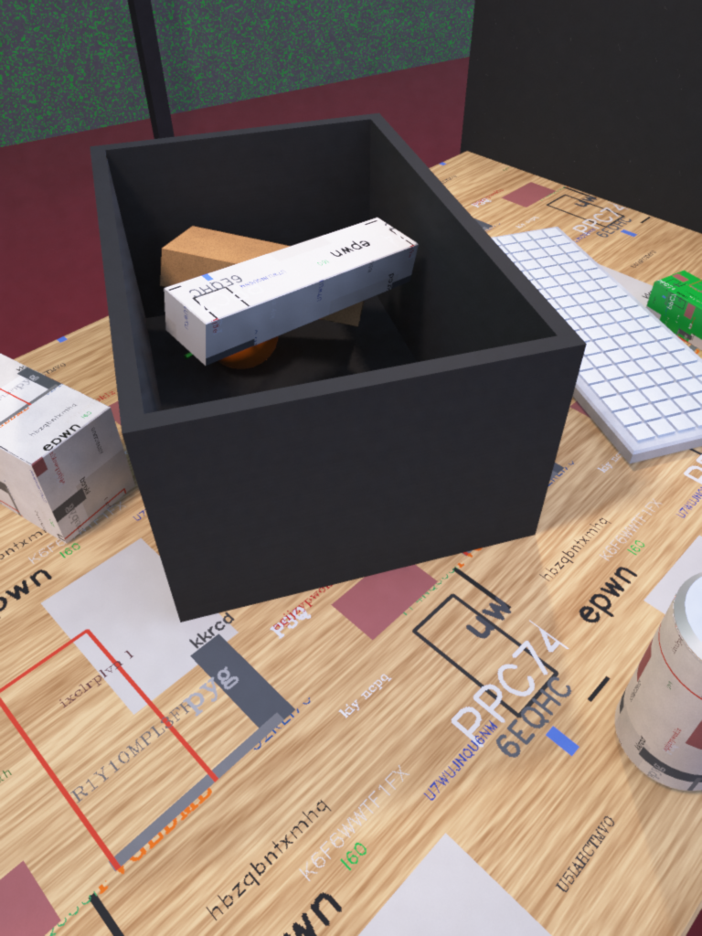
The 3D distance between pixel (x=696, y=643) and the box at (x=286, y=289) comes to 340 millimeters.
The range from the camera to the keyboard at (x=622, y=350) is 672 millimeters.
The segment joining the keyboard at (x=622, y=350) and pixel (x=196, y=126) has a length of 2846 millimeters.
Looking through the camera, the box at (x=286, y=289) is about 511 millimeters away.
